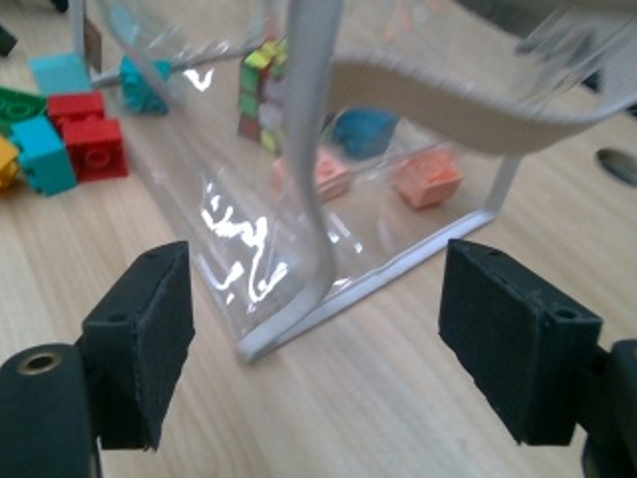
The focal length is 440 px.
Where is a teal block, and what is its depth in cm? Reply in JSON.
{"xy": [58, 70], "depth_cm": 28.0}
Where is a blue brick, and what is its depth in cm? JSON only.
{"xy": [44, 164], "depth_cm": 23.8}
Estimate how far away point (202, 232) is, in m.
0.257
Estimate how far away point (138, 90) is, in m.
0.292
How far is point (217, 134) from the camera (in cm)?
31.0
